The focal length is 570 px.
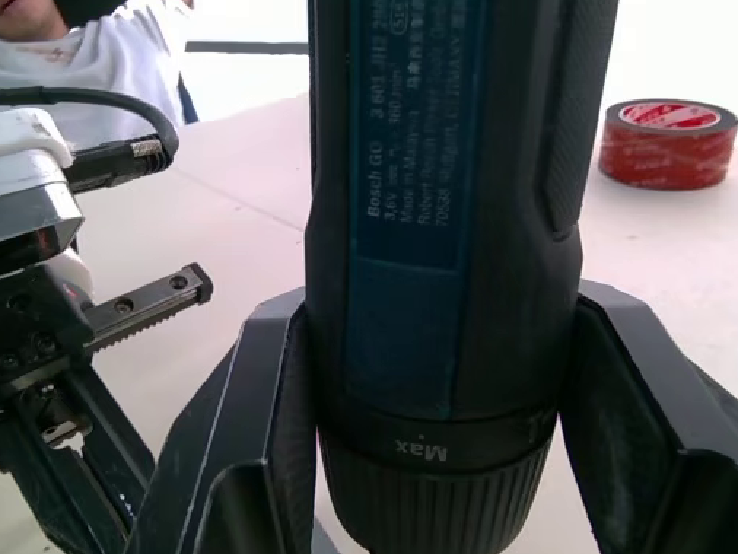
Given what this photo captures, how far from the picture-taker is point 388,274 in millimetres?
69

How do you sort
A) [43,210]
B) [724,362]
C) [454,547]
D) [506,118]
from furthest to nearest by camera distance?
1. [724,362]
2. [43,210]
3. [454,547]
4. [506,118]

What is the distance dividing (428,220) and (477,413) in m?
0.027

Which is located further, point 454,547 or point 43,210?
point 43,210

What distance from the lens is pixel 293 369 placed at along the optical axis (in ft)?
0.241

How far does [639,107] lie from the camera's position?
1.866 ft

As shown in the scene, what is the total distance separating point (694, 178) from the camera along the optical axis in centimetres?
51.5

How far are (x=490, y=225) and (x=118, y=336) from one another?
15.1 cm

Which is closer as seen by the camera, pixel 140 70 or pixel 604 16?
pixel 604 16

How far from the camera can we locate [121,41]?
0.951 metres

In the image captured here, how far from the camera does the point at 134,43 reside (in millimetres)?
962

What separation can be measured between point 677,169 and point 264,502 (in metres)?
0.550

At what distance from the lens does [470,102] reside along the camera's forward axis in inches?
2.37

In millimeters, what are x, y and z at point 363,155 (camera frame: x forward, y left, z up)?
(65, 1, 14)

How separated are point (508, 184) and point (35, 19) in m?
1.081

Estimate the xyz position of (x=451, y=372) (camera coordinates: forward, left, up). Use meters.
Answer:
(0.072, -0.010, -0.012)

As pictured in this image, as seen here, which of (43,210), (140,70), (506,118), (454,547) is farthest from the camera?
(140,70)

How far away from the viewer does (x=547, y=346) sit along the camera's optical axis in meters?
0.074

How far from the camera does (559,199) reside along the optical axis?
0.065m

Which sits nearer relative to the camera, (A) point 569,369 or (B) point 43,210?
(A) point 569,369

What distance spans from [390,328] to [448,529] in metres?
0.035

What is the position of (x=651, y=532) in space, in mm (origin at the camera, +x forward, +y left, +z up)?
(61, -31, -28)

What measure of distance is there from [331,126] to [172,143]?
0.131 m
